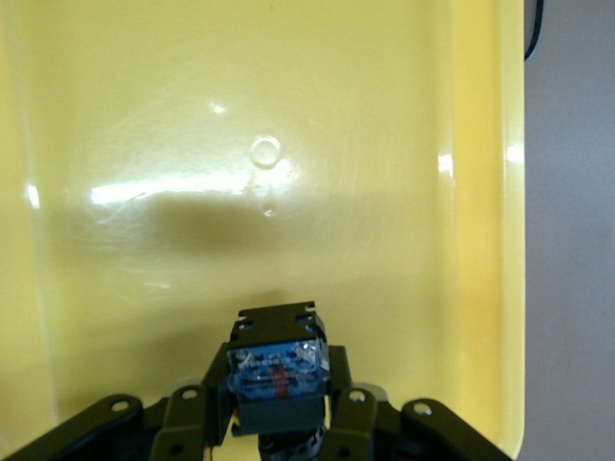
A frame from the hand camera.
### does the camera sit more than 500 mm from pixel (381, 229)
no

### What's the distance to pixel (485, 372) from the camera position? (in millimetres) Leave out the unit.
219

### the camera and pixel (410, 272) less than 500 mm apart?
yes

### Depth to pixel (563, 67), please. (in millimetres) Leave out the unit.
236

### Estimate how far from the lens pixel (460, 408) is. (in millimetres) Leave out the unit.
230

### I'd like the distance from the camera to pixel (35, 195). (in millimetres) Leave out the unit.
167

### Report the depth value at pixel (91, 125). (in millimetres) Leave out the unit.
172

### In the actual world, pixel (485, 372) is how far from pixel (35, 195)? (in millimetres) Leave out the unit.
255

